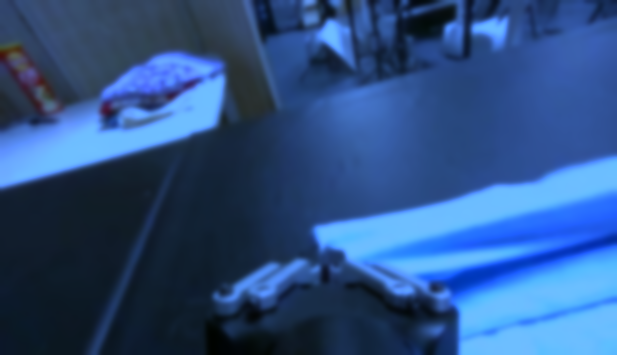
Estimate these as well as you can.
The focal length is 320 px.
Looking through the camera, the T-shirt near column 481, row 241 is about 23.1 cm away.
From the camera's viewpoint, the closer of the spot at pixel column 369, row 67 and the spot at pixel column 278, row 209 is the spot at pixel column 278, row 209.
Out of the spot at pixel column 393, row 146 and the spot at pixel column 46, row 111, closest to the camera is the spot at pixel column 393, row 146.
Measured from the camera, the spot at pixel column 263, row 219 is 33.1 cm away.
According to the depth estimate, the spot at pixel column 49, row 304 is 30.0 cm from the camera.
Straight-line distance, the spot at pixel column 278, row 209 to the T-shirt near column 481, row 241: 19.3 cm.
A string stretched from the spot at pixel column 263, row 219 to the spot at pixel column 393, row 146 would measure 18.3 cm.
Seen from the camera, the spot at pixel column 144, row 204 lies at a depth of 40.9 cm.
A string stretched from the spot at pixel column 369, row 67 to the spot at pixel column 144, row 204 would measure 306.7 cm.
